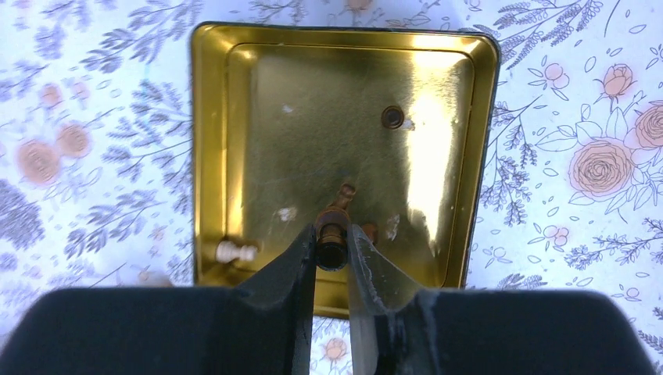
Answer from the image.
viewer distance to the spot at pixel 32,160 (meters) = 0.279
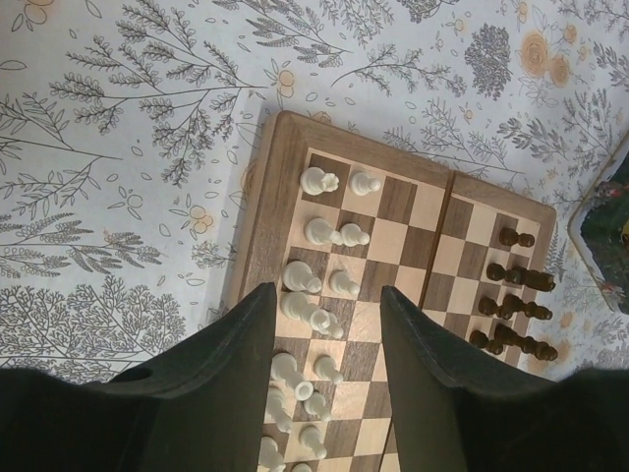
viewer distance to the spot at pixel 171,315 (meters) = 0.274
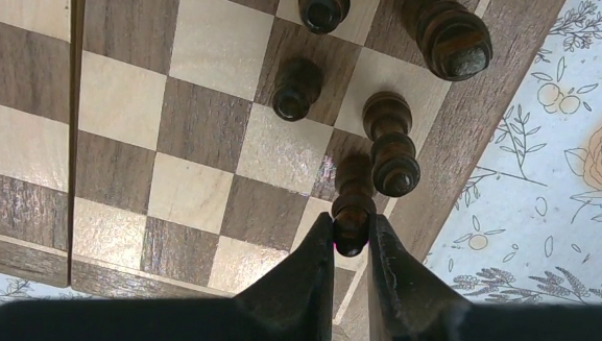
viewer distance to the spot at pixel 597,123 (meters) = 0.173
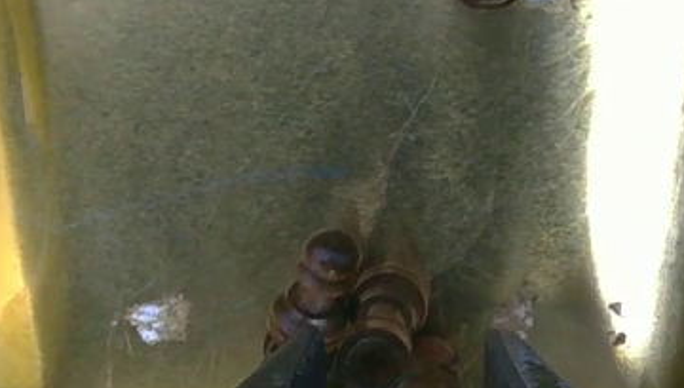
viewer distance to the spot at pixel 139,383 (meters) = 0.190
